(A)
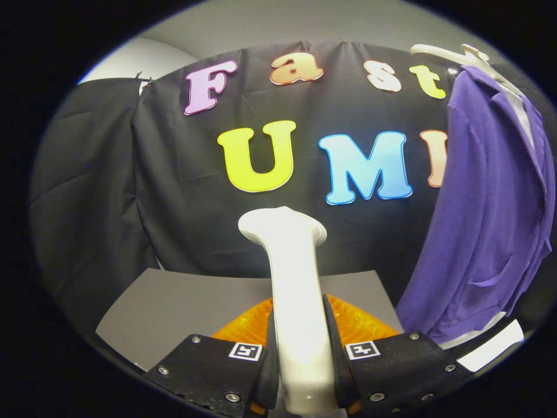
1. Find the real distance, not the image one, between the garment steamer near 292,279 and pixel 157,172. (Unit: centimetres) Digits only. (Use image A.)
78.7
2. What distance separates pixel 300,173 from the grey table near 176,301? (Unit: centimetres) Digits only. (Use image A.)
62.9
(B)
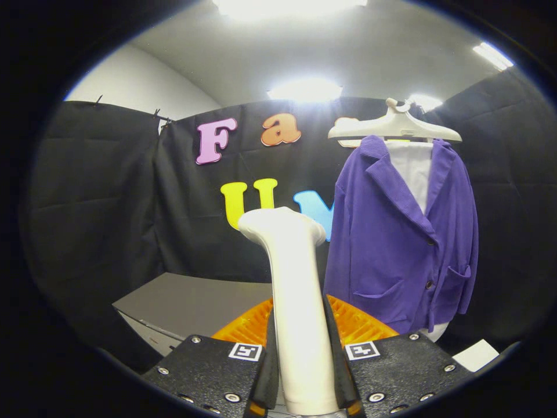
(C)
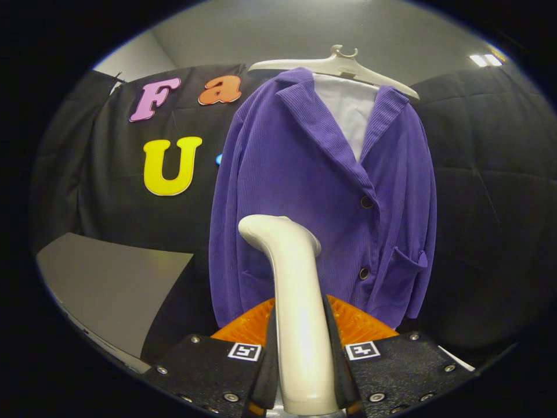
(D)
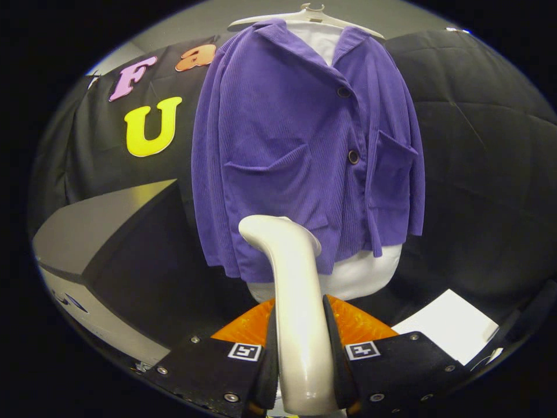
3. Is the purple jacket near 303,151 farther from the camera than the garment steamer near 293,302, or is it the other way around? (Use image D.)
purple jacket
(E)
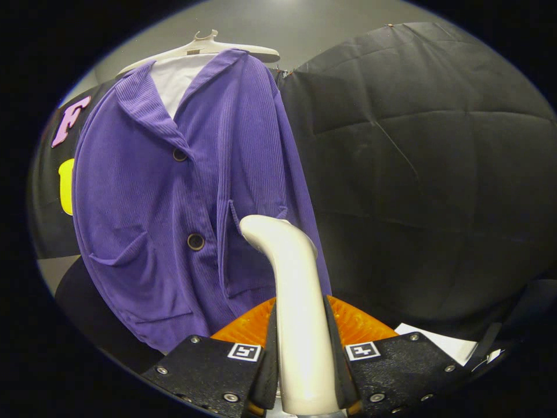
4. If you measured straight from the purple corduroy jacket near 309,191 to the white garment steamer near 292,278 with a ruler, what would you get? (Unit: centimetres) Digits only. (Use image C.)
16.1
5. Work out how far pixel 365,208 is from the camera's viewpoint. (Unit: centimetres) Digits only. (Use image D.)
26.3
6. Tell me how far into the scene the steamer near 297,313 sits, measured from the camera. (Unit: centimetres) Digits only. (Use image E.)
9.6
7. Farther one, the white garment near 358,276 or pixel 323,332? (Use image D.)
white garment near 358,276
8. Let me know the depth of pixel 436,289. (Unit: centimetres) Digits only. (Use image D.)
50.2
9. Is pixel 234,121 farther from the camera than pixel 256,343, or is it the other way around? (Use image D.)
pixel 234,121
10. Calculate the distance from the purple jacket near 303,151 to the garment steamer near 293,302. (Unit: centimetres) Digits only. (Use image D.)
22.3
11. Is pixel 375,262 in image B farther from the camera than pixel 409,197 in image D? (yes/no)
yes
